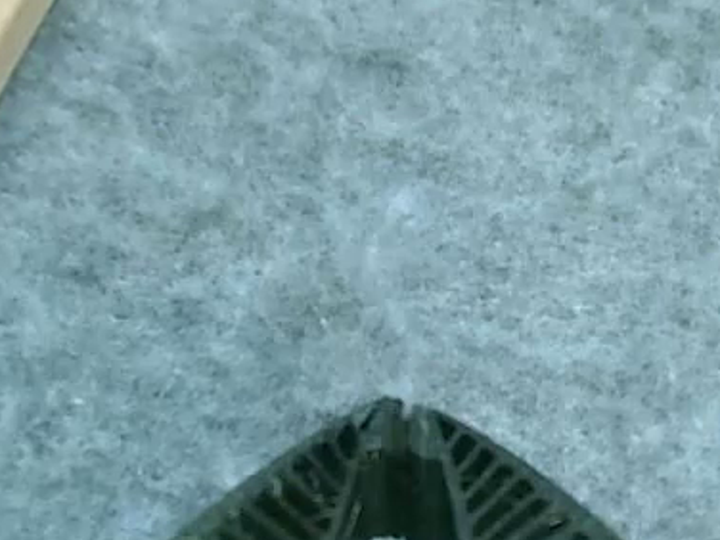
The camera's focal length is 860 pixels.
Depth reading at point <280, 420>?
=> 6 inches.
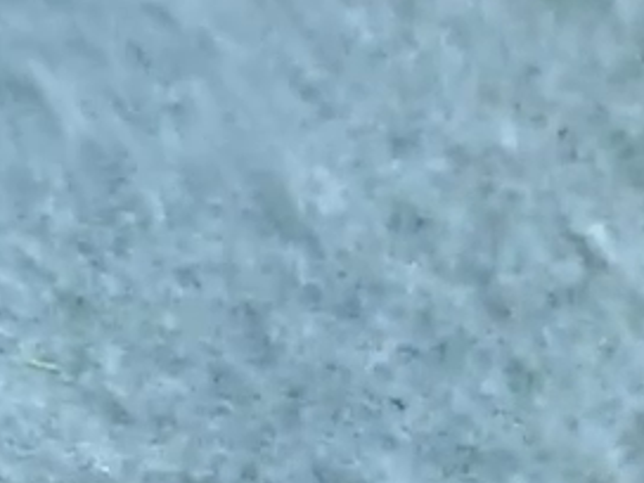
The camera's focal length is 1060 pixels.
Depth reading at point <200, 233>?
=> 6 inches.
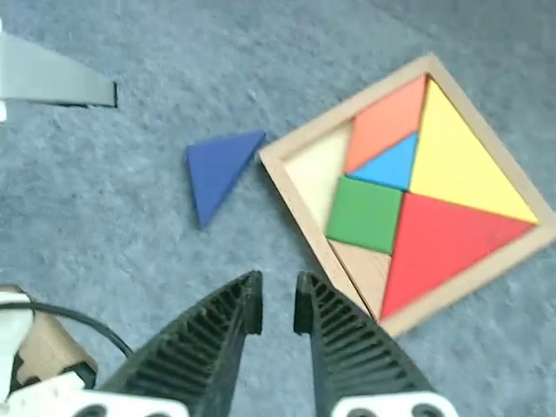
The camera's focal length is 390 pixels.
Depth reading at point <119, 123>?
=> 10 inches.
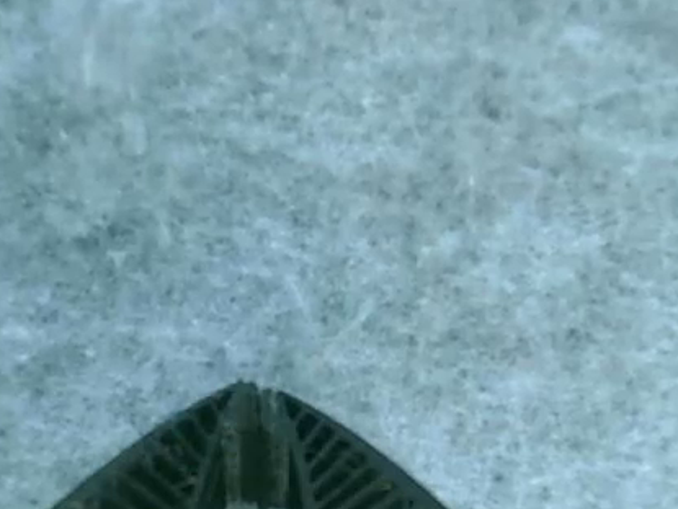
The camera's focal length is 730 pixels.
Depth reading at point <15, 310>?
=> 4 inches.
